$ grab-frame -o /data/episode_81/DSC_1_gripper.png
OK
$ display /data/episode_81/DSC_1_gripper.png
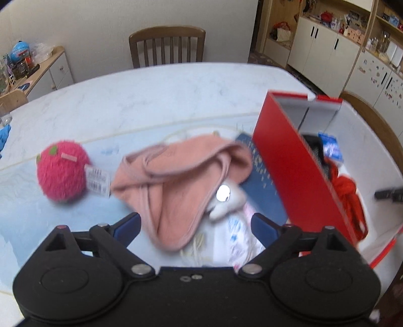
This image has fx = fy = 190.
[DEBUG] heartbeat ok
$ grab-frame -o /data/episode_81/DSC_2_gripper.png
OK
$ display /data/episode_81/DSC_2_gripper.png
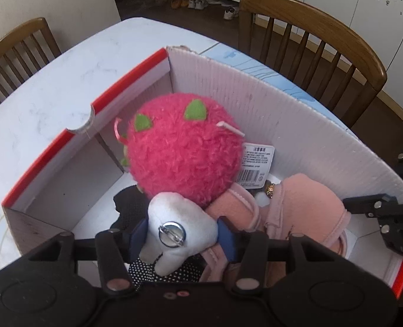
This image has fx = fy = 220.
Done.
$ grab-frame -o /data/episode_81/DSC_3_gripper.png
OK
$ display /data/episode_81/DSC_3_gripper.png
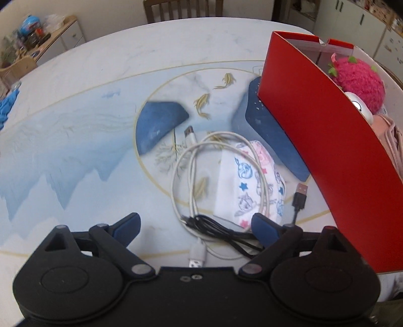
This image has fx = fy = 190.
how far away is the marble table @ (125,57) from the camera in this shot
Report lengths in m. 0.313
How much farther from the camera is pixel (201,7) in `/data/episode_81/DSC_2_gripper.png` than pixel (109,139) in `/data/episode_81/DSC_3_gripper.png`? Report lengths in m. 1.548
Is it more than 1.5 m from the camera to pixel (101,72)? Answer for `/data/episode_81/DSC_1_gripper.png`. nope
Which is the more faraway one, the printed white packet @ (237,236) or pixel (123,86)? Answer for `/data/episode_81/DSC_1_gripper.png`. pixel (123,86)
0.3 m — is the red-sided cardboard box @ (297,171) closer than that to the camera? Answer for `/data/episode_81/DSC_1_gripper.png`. yep
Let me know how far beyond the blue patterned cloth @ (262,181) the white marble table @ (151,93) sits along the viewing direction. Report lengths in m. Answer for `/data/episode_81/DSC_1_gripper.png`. 0.125
